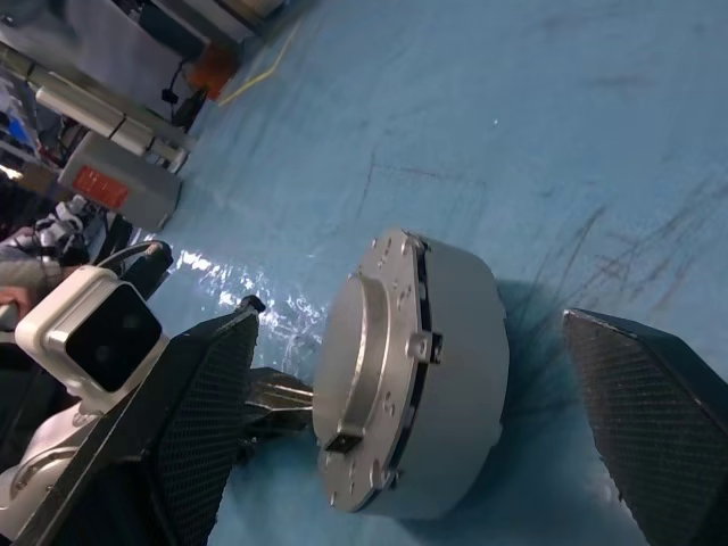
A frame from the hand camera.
The distance of the housing near (461, 375) from the surface at (236, 236) is about 0.38 metres.
The distance between the camera and the surface at (257, 398) comes out to 0.19 metres.
The housing near (461, 375) lies at roughly 0.12 metres from the camera.
Relative to the surface at (636, 451), the surface at (287, 139) is further back by 0.39 metres.
The direct distance between the surface at (149, 439) and the surface at (513, 279) works out to 0.14 metres.
